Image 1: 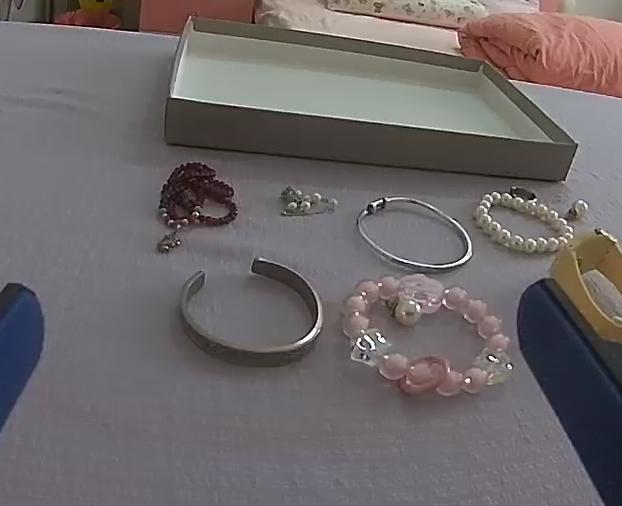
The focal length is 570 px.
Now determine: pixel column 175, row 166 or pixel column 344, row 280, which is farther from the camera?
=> Pixel column 175, row 166
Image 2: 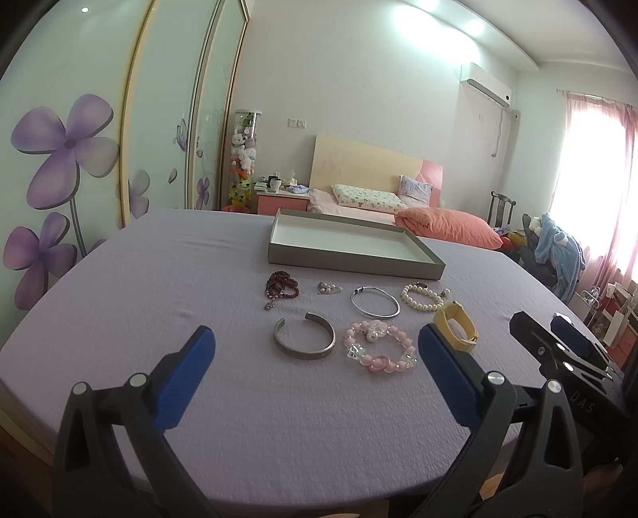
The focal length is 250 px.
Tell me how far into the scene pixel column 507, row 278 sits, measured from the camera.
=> 0.524 m
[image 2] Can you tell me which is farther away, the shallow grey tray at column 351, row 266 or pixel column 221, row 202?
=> Pixel column 221, row 202
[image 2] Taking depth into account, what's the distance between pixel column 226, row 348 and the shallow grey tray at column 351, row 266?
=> 0.245 m
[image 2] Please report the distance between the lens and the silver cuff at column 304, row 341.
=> 0.254 m
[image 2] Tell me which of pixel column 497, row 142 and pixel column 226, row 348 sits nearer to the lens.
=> Pixel column 226, row 348
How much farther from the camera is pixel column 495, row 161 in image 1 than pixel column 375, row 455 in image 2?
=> 0.280 m
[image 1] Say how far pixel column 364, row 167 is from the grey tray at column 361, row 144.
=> 0.018 m
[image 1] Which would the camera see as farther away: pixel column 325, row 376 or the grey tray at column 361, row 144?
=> The grey tray at column 361, row 144
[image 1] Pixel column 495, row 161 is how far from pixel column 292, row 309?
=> 0.230 m
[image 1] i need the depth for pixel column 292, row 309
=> 0.279 m
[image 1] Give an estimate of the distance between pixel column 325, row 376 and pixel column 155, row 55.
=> 0.390 m
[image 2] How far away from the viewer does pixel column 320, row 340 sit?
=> 0.257 m
